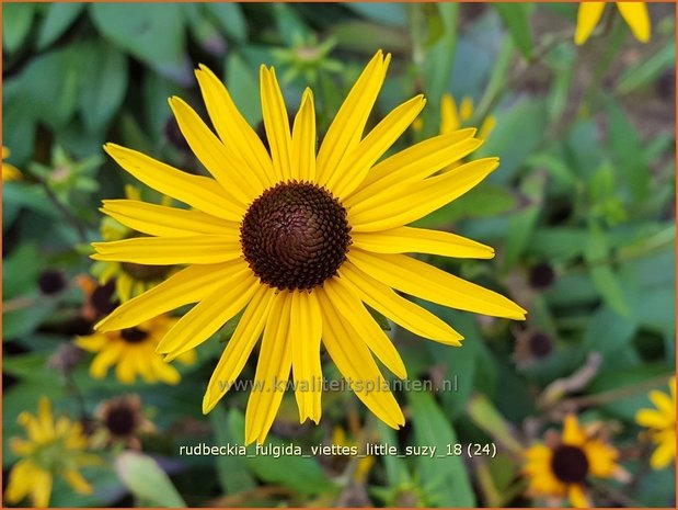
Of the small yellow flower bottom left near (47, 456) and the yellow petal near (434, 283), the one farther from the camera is the small yellow flower bottom left.
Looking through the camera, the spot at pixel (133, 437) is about 264 mm away.
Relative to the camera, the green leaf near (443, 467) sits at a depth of 246 mm.
